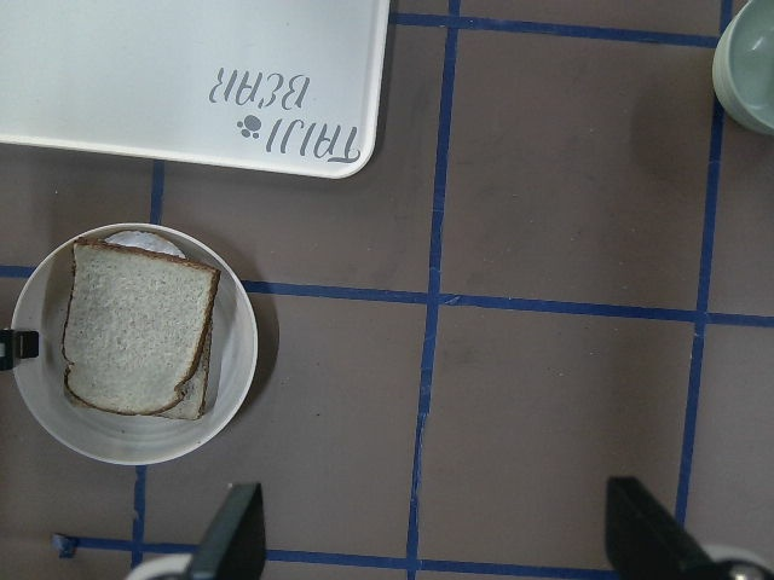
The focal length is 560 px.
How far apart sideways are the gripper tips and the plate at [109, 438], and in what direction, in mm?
left: 257 mm
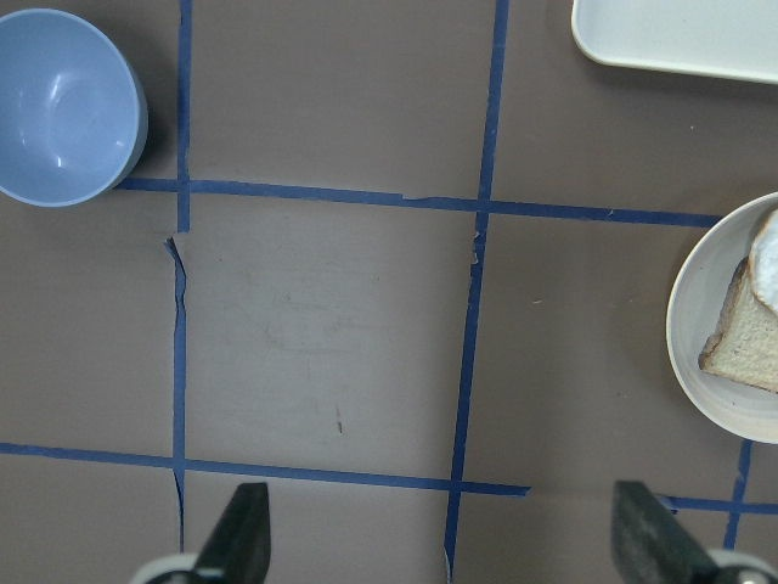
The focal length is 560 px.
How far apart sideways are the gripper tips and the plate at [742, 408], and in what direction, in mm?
right: 270 mm
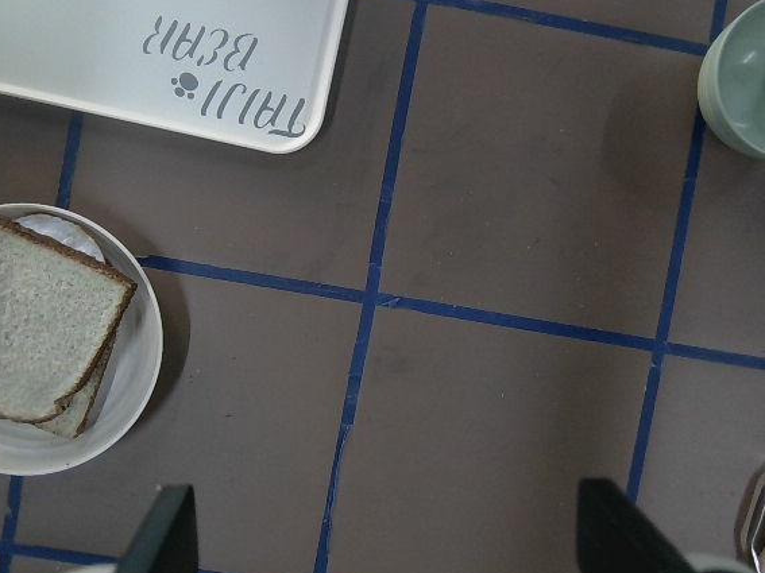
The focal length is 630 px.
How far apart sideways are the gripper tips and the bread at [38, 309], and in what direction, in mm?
left: 221 mm
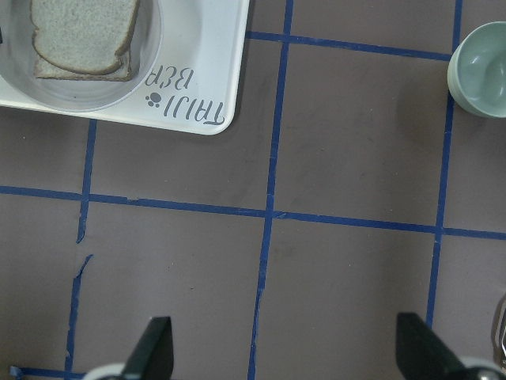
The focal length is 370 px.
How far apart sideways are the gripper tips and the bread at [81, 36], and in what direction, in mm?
left: 209 mm
